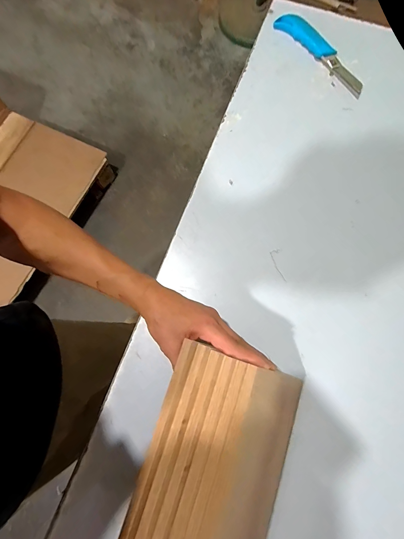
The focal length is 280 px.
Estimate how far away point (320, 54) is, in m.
0.50
